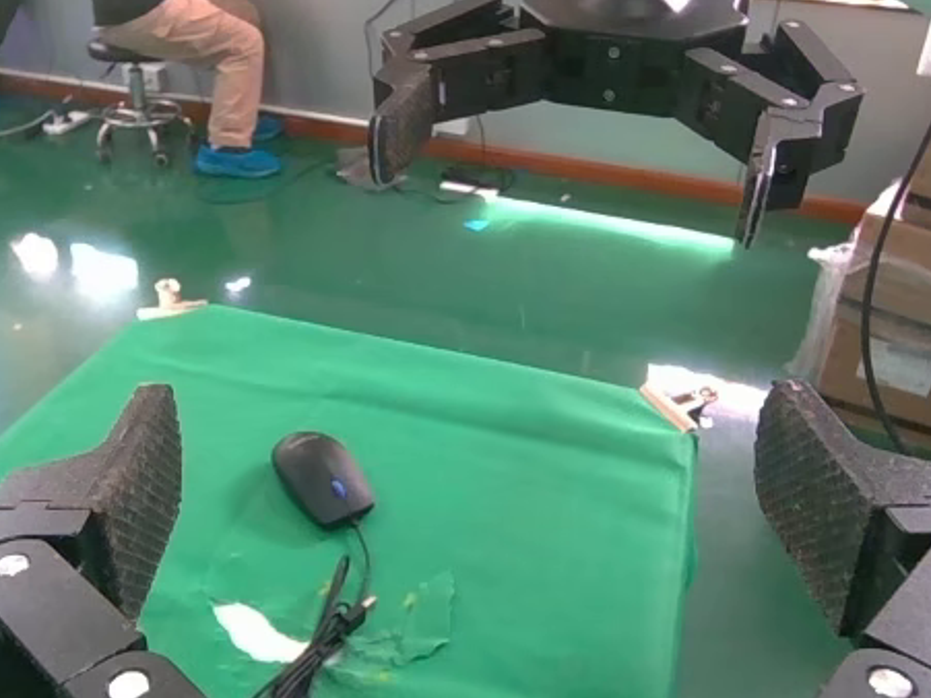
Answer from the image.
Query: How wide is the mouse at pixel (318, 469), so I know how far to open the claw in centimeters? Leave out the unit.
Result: 5.6
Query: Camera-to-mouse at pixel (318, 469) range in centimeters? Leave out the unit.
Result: 72.2
